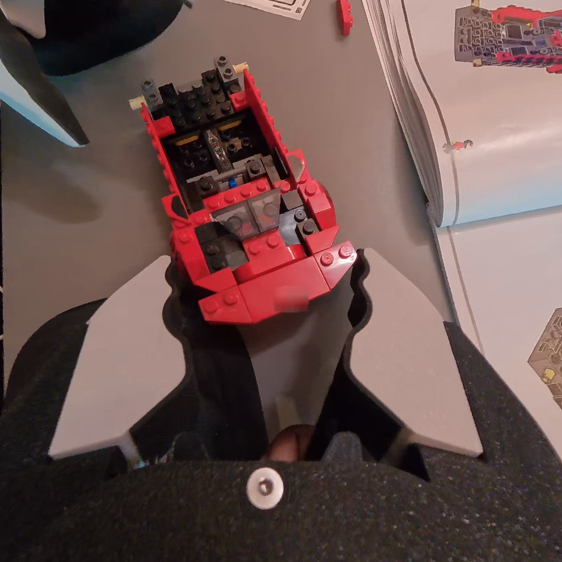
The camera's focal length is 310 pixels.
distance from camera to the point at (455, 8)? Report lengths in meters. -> 0.157 meters
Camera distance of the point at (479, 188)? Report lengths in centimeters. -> 12.9 centimeters
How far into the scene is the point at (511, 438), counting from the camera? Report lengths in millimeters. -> 63 millimeters
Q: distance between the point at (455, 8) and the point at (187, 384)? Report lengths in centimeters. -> 21.5 centimeters
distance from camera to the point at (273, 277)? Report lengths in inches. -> 4.7 inches
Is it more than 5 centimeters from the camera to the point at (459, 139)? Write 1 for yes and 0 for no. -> 1
